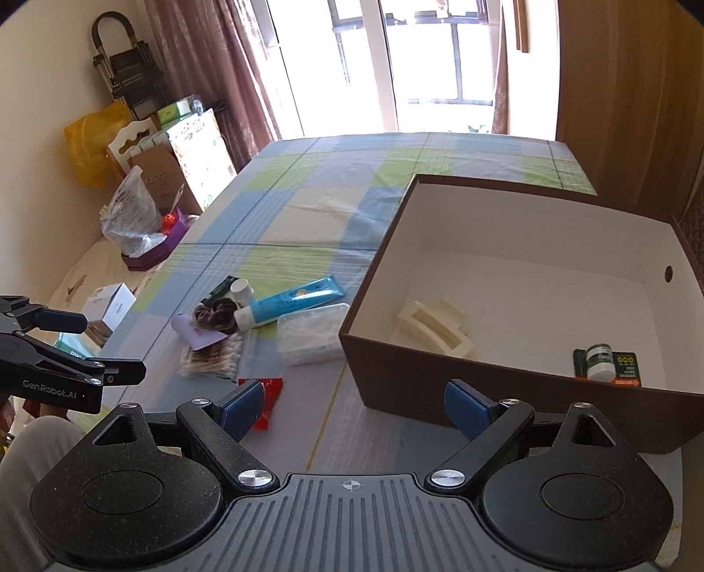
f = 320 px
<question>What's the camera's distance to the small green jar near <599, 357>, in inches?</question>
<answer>9.6 inches.</answer>
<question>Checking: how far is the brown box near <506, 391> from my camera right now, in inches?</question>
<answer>6.9 inches.</answer>
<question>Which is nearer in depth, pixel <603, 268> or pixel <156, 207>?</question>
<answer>Pixel <603, 268>.</answer>
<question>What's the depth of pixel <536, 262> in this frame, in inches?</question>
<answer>14.5 inches.</answer>
